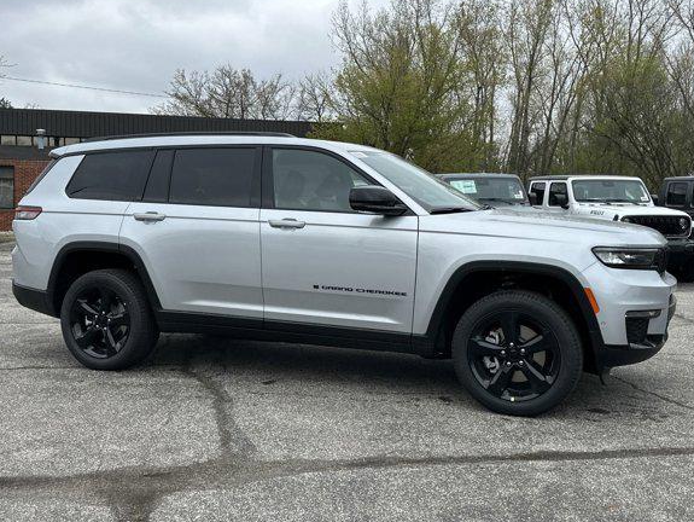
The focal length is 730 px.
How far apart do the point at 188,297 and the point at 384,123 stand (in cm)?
2285

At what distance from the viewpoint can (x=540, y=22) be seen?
3805cm

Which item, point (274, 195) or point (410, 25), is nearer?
point (274, 195)

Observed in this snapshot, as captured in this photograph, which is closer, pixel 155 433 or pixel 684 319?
pixel 155 433

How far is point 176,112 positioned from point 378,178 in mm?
53090

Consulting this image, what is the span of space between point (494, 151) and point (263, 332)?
32.8m

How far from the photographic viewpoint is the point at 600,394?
5.16 m

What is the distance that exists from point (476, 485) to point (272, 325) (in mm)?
2071

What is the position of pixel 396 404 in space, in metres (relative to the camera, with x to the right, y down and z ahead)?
(0.33, 0.96, 4.88)

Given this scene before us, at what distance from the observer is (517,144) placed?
132ft

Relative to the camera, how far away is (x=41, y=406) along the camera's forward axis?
4.75 metres

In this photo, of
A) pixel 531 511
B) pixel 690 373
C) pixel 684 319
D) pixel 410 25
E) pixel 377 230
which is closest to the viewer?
pixel 531 511

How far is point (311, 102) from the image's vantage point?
5564cm

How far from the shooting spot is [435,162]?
29336mm

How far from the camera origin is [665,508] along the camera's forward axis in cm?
332

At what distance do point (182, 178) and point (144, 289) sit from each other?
2.98 feet

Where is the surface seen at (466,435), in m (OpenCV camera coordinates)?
(0.70, 1.02, 4.25)

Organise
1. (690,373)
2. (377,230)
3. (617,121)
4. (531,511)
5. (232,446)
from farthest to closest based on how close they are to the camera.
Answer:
(617,121)
(690,373)
(377,230)
(232,446)
(531,511)

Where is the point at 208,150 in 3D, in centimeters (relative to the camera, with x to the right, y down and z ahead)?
(-105, -84, 551)

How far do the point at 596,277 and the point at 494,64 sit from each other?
35.3 m

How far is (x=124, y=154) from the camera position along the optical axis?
5799mm

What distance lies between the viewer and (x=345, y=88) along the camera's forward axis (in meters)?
27.8

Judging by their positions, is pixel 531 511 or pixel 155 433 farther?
pixel 155 433
